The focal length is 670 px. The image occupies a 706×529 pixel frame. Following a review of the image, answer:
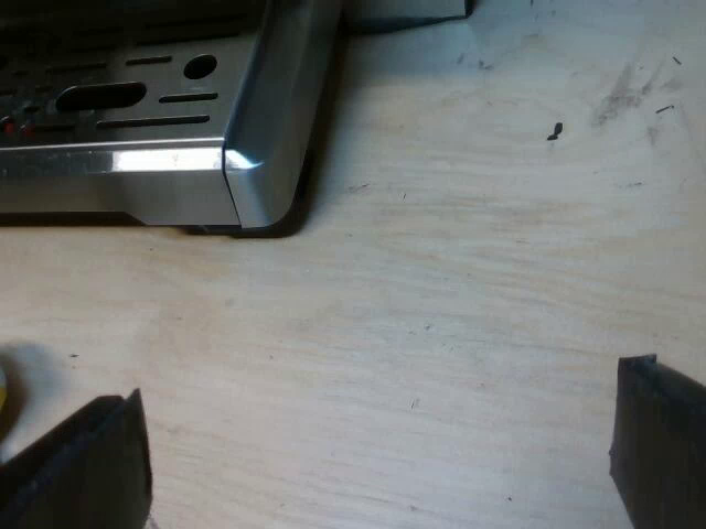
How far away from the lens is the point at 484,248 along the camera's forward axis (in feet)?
1.095

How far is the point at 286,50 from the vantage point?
1.198ft

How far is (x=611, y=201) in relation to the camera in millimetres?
332

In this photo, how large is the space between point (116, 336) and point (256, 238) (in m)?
0.089

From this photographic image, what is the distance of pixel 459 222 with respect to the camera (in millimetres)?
346

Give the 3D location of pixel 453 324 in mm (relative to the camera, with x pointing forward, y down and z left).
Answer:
(315, 22, -43)

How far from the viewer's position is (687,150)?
1.107 ft

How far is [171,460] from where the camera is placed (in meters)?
0.310

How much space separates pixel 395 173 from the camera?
37.3 cm

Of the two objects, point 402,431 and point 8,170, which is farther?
point 8,170

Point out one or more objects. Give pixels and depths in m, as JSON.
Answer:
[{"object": "wooden table", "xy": [441, 331], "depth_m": 0.315}]

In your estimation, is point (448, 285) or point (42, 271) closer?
point (448, 285)

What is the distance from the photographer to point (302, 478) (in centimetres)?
29.1

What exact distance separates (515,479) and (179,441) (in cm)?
15.3

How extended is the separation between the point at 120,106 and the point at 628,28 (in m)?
0.291

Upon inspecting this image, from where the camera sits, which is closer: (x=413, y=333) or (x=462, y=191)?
(x=413, y=333)

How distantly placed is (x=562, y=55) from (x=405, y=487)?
261 millimetres

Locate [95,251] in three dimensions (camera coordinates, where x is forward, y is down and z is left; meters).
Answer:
(0.392, -0.014, 0.155)
